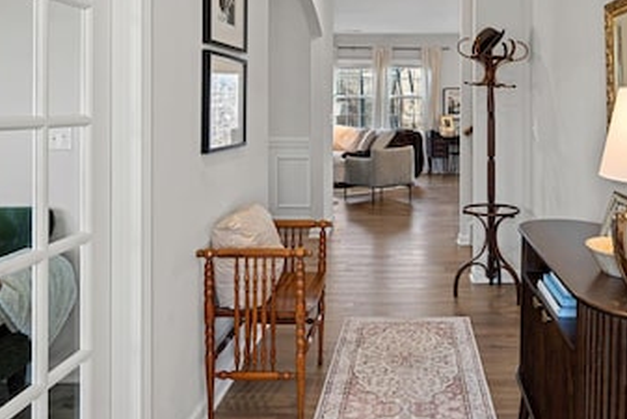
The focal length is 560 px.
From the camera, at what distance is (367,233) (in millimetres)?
6056

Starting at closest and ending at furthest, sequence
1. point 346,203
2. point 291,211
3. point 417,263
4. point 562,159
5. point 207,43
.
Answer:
point 207,43 < point 562,159 < point 417,263 < point 291,211 < point 346,203

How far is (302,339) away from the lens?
242 centimetres

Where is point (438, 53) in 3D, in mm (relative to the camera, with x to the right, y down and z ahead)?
(2469, -3084, 10454)

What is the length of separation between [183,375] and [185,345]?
0.11 m

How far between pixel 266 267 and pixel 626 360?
4.71ft

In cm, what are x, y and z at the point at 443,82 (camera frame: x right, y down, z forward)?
(261, -253, 1063)

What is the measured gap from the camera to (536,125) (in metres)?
3.61

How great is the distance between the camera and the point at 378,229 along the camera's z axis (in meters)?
6.21

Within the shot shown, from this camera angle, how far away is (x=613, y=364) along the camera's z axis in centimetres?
137

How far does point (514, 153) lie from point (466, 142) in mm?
898

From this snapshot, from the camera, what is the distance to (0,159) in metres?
1.43

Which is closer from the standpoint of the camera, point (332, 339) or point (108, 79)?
point (108, 79)

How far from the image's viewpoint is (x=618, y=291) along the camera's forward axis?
4.83ft

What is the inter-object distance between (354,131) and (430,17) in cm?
254

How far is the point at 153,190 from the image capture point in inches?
77.3

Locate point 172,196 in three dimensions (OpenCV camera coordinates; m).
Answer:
(-0.50, -0.06, 2.14)

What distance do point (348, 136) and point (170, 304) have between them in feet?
25.8

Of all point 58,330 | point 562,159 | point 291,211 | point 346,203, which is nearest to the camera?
point 58,330

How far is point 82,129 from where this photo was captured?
1734 mm

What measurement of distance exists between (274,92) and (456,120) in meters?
5.60

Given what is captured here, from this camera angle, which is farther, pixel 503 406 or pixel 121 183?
pixel 503 406
